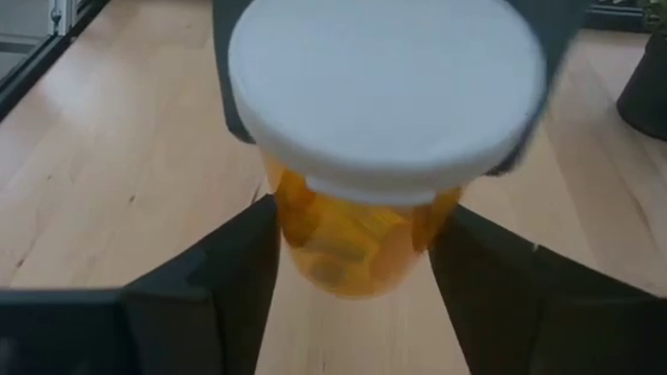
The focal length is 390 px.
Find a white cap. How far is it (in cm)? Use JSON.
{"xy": [386, 58], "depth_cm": 5.3}
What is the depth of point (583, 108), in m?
0.360
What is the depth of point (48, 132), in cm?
31.9
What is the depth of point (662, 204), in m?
0.291
